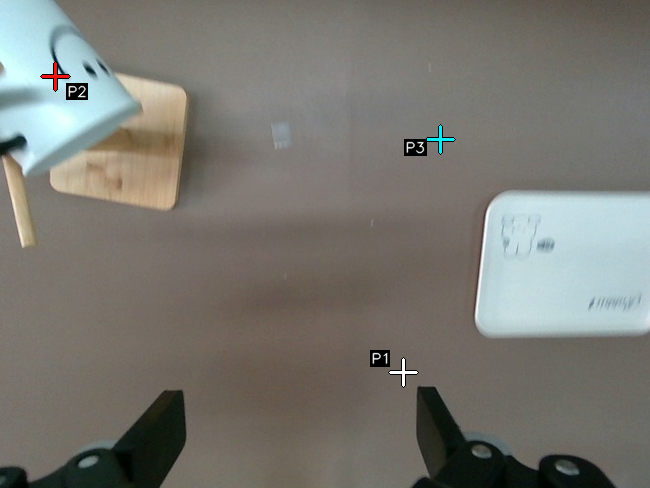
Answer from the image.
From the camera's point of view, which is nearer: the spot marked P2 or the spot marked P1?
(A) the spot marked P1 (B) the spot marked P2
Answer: B
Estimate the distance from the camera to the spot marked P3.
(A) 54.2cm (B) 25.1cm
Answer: A
